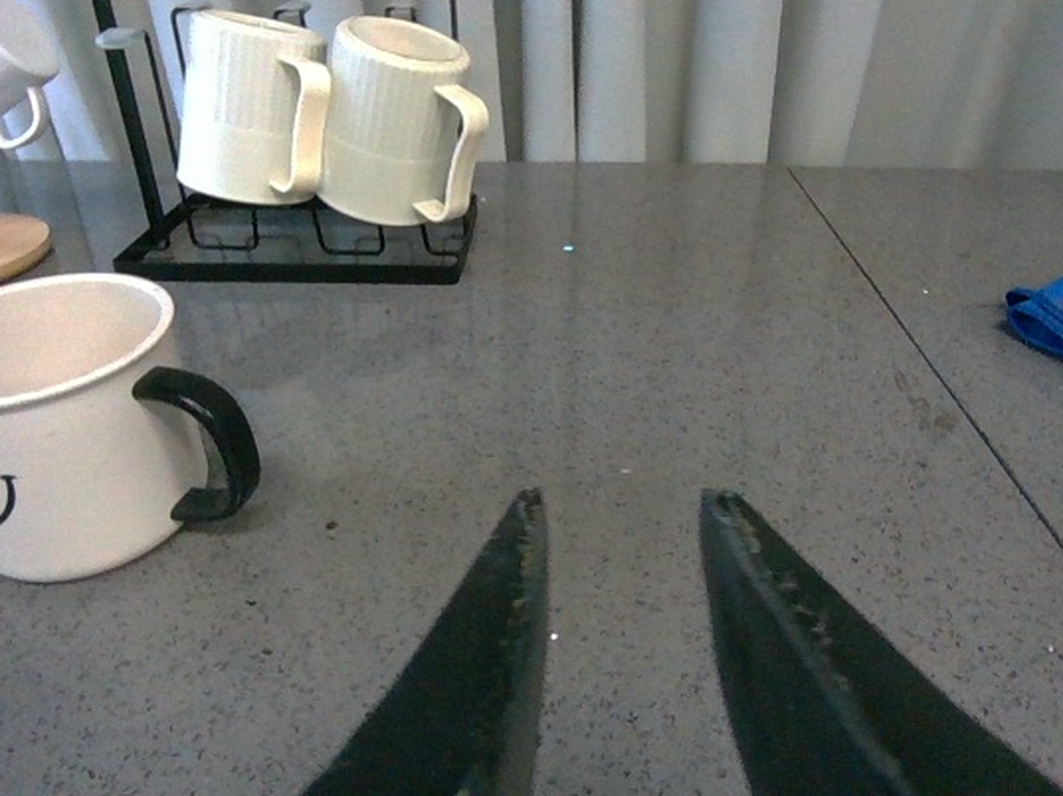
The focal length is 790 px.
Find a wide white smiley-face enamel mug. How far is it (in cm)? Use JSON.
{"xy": [26, 428], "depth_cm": 25.2}
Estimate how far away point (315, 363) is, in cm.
43.3
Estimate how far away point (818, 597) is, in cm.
7.6
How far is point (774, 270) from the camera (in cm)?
53.0
